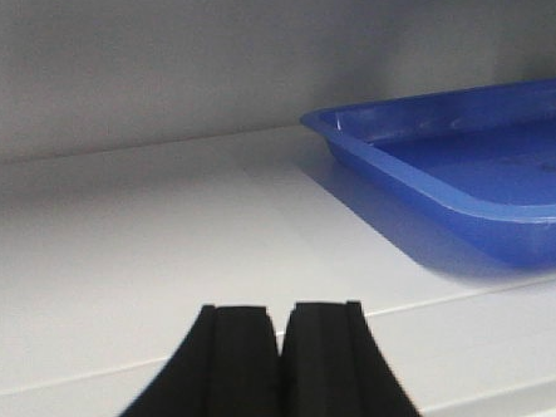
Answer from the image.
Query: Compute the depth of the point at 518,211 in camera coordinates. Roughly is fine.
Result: 0.24 m
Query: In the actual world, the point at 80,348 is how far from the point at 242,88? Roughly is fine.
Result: 0.37 m
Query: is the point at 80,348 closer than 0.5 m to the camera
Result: Yes
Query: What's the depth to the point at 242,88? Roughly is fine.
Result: 0.56 m
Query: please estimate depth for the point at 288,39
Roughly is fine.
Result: 0.56 m
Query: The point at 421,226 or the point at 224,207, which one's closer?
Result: The point at 421,226
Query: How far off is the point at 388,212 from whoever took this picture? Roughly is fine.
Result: 0.33 m
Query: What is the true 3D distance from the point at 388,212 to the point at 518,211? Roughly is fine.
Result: 0.10 m
